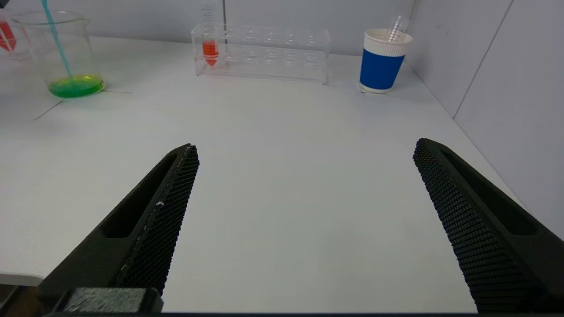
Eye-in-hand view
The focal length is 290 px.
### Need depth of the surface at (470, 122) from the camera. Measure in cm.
41.1 cm

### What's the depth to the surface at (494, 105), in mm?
366 mm

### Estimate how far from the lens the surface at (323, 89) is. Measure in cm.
50.3 cm

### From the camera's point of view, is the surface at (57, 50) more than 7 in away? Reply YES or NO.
YES

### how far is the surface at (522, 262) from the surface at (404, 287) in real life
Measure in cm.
18.2 cm

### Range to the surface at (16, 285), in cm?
21.9 cm

